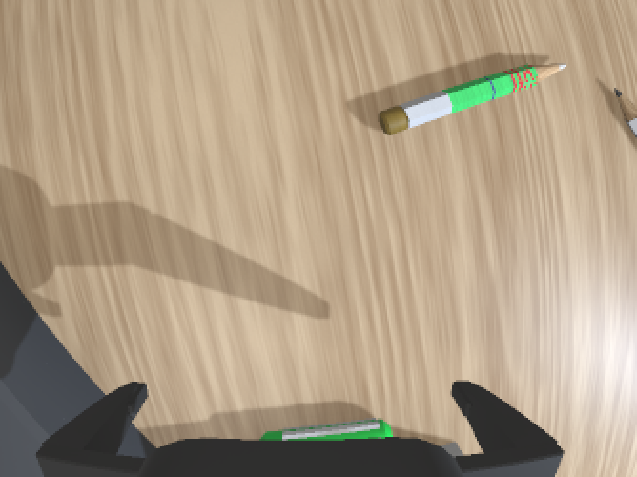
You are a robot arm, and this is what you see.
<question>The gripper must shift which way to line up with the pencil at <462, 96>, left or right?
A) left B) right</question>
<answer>B) right</answer>
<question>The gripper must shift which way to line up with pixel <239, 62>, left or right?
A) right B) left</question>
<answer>B) left</answer>
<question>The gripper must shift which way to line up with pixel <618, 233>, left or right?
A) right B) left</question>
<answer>A) right</answer>
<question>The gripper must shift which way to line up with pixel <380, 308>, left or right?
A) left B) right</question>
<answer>B) right</answer>
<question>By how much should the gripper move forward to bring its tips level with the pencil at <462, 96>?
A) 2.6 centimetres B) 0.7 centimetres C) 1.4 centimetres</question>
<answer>A) 2.6 centimetres</answer>
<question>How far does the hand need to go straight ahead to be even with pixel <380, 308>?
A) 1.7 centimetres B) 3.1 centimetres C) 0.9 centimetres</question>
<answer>B) 3.1 centimetres</answer>
